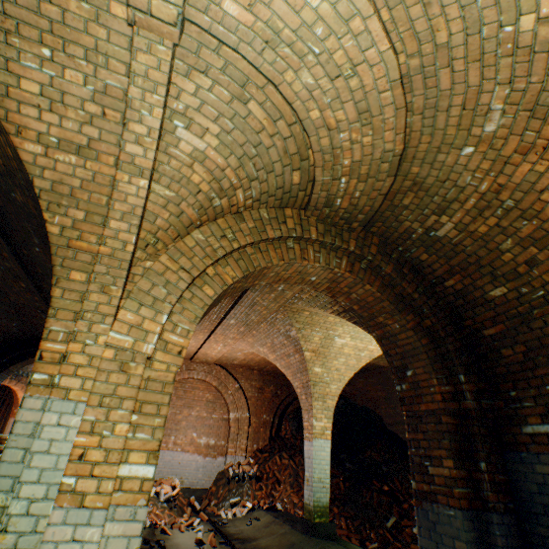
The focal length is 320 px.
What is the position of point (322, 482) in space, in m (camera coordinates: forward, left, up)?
(7.27, -1.10, -4.84)

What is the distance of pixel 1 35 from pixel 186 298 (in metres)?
2.49

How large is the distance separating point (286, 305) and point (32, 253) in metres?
4.90

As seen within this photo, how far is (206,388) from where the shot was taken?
40.7 ft

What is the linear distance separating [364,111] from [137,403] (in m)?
3.21

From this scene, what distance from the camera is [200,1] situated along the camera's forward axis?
219cm

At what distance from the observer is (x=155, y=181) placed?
119 inches

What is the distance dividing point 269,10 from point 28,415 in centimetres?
351

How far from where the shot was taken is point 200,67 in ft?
8.57

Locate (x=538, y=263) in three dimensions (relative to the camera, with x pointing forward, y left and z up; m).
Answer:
(3.29, -2.66, 0.11)

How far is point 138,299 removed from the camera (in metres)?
2.85

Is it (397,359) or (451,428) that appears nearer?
(451,428)

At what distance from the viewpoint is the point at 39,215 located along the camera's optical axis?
3.74m

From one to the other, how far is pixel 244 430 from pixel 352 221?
10.4 meters

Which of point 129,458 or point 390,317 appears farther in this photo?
point 390,317

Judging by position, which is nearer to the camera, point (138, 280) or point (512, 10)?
point (512, 10)

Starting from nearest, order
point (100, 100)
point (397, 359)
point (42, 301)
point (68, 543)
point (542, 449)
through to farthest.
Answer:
point (68, 543) < point (100, 100) < point (542, 449) < point (397, 359) < point (42, 301)

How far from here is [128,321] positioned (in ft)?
8.98

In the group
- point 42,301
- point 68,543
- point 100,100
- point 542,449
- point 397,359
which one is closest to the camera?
point 68,543

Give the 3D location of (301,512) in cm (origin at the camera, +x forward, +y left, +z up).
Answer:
(895, -77, -685)

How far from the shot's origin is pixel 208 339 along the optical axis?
9246mm

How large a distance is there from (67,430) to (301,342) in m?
5.80

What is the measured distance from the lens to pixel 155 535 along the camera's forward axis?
6.81 metres
